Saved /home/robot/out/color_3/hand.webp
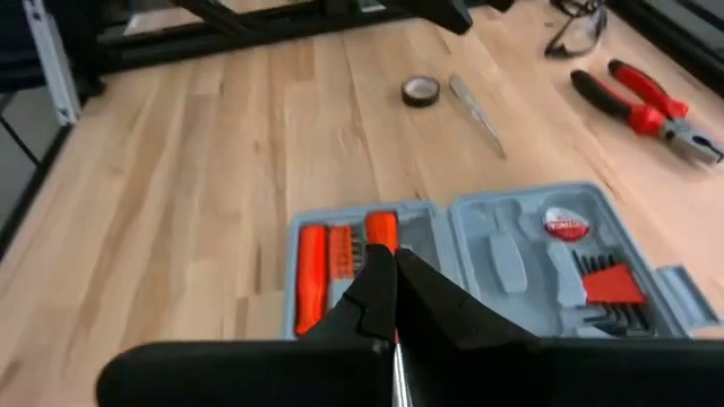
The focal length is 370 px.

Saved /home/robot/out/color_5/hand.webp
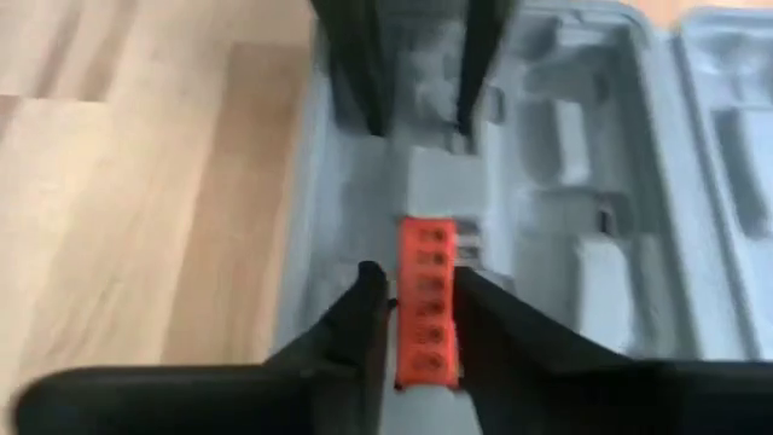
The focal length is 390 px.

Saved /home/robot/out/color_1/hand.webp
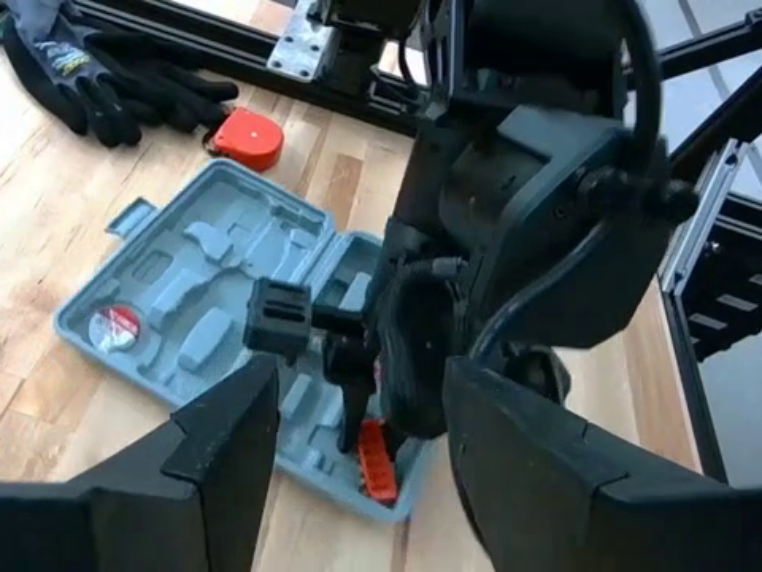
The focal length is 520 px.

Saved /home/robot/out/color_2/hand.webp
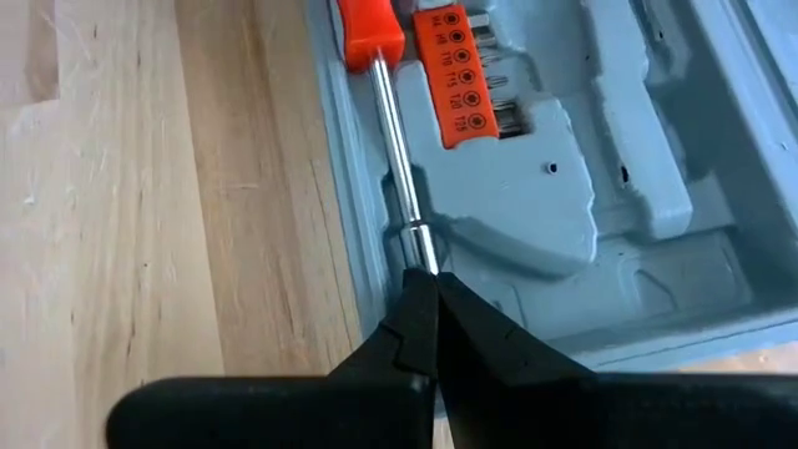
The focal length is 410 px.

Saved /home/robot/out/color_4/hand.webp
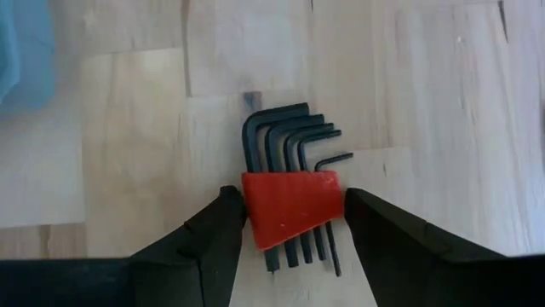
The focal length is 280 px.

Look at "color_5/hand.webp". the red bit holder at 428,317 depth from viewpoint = 10.4 centimeters
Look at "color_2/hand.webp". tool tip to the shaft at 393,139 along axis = 1.4 centimeters
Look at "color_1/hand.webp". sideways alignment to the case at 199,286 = 9.7 centimeters left
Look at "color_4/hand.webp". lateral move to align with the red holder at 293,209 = 0.3 centimeters left
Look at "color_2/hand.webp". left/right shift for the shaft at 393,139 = 1.2 centimeters left
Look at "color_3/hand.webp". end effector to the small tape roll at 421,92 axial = 34.5 centimeters
